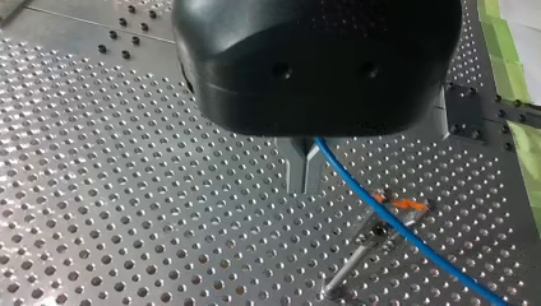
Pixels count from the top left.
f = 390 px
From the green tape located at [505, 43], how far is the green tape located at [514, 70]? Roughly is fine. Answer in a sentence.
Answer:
I get 7 cm.
